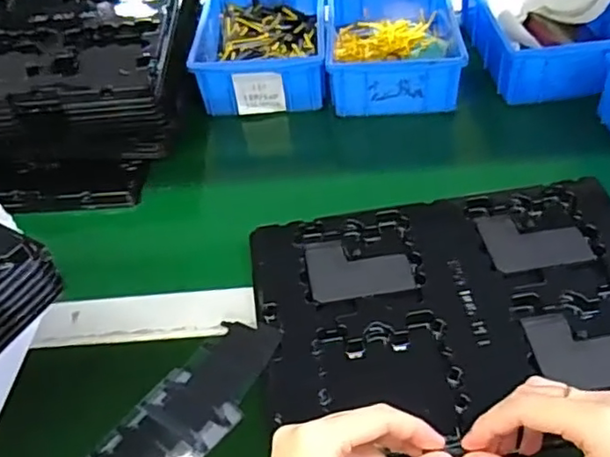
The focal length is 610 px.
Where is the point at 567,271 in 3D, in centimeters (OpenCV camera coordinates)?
(19.8, 3.3, 44.7)

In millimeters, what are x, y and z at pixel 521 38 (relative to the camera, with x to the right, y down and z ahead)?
(226, -196, 630)

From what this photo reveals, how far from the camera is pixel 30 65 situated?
603mm

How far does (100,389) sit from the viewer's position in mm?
441

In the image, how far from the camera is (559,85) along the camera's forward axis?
605 mm

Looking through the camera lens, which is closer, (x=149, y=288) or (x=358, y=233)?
(x=358, y=233)

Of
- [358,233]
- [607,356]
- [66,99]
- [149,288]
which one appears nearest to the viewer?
[607,356]

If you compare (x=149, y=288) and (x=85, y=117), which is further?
(x=149, y=288)

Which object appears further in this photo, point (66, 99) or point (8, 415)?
point (66, 99)

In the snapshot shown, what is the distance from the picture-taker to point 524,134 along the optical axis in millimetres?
683

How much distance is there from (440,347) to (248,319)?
0.474 feet

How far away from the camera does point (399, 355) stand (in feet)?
1.413

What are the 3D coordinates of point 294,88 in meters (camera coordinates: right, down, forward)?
(-0.008, -0.142, 0.630)

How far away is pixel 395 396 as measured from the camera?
41.0 cm

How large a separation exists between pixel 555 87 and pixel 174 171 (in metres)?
0.411

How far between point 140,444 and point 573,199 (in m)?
0.385

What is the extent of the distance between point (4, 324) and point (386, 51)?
0.477m

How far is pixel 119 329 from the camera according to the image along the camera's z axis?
474mm

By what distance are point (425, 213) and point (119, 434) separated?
0.940 feet

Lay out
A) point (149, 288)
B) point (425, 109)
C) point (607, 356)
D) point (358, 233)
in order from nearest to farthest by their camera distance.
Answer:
point (607, 356) < point (358, 233) < point (425, 109) < point (149, 288)

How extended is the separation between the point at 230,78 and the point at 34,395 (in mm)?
348

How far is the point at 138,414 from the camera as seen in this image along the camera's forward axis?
16.53 inches

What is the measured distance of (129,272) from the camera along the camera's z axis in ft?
2.368
